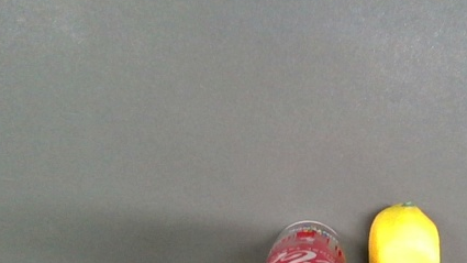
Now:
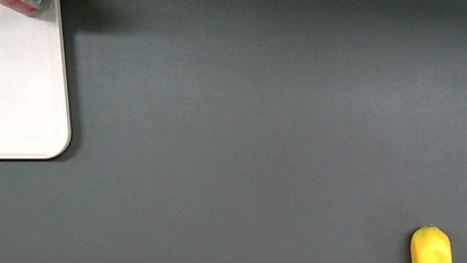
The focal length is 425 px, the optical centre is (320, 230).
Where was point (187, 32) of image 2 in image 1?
out of view
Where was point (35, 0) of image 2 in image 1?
out of view
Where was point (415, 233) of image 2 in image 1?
[380, 217]
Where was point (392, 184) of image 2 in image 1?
[346, 125]
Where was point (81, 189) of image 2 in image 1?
out of view
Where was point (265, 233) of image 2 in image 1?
[115, 197]
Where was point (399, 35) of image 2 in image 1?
out of view
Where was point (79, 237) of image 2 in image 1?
out of view
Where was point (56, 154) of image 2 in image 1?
out of view
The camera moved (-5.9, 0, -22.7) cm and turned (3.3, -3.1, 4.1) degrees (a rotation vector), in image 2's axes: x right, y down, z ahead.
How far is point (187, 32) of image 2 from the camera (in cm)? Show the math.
In image 1: out of view, so can't triangulate
Depth by eye ≈ 49.5 cm
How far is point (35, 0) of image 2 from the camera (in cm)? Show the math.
In image 1: out of view, so can't triangulate
Depth by eye ≈ 47.6 cm
